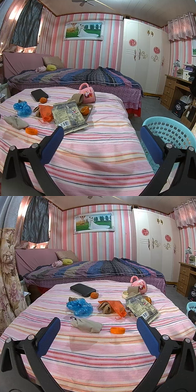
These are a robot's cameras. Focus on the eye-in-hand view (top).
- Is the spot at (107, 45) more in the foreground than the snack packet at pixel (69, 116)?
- Nope.
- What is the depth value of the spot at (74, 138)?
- About 23.3 cm.
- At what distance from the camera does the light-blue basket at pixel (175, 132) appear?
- About 29.5 cm.
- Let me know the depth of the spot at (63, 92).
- About 54.7 cm.
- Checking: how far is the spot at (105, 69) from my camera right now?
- About 255.8 cm.
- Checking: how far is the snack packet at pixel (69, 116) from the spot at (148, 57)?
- About 261.5 cm.
